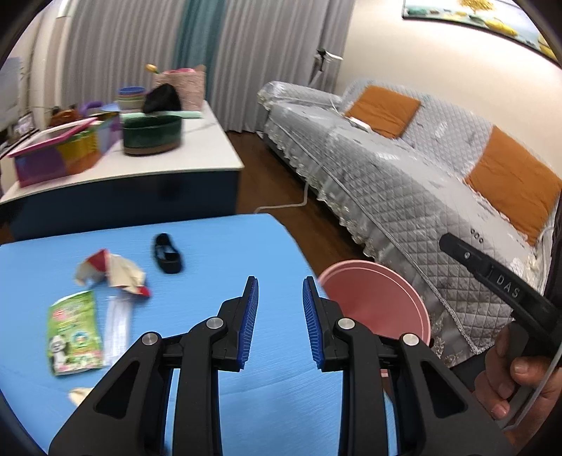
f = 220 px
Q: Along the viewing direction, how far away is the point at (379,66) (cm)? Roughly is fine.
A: 136
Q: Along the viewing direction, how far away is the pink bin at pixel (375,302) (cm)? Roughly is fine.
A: 45
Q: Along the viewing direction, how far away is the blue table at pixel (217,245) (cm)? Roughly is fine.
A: 34
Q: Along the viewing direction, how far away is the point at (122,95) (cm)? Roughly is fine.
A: 53
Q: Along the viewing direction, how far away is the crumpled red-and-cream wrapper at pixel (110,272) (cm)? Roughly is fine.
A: 20
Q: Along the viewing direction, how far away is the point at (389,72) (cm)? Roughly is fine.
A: 128
